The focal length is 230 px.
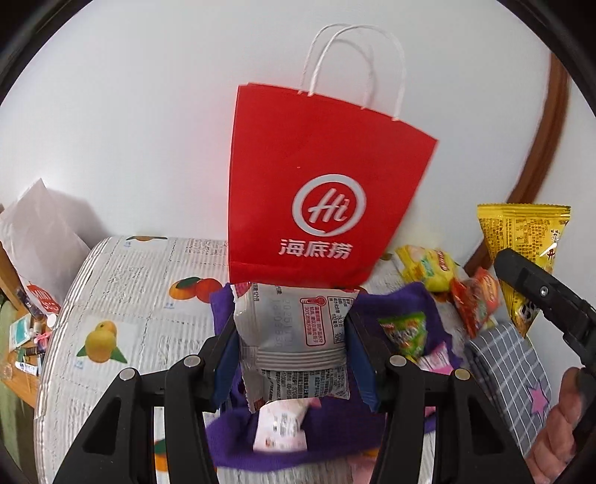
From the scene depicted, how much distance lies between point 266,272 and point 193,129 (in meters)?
0.236

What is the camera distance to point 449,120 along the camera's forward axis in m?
0.281

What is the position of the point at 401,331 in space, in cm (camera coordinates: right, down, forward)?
(15.1, 10.3, 28.6)

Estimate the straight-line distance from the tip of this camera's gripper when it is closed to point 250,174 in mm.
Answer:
154

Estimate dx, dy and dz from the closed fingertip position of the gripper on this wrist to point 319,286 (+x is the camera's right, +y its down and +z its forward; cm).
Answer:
(3.9, 0.8, 22.2)

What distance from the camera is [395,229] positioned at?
29.4cm

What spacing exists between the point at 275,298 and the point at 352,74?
0.317 metres

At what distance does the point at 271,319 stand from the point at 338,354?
37 mm

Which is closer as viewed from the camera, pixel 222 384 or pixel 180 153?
pixel 222 384

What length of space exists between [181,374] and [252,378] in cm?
3.9

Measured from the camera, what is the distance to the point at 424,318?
10.36 inches

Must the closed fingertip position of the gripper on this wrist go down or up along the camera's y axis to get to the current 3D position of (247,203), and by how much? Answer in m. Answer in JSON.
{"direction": "up", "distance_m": 0.095}

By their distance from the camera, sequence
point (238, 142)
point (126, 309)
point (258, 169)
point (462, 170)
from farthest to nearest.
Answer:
point (462, 170) → point (126, 309) → point (258, 169) → point (238, 142)

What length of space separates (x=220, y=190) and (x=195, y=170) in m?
0.053

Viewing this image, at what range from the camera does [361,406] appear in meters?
0.228

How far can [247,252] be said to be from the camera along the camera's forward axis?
11.53 inches

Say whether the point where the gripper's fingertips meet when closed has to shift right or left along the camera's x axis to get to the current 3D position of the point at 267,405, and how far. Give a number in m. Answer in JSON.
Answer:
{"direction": "left", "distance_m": 0.026}

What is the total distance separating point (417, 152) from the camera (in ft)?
0.699

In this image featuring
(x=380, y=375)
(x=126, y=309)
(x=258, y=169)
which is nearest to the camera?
(x=380, y=375)

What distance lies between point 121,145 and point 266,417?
0.419 m

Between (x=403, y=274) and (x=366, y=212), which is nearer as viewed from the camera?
(x=366, y=212)

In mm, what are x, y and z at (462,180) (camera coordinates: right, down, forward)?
(363, -169, 373)

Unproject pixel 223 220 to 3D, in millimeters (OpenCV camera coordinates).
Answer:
(-125, -66, 384)

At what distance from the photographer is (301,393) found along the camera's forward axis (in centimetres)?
9.5

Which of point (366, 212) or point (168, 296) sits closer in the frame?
point (366, 212)

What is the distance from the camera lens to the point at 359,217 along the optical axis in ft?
0.882

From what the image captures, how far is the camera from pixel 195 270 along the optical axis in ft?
1.130
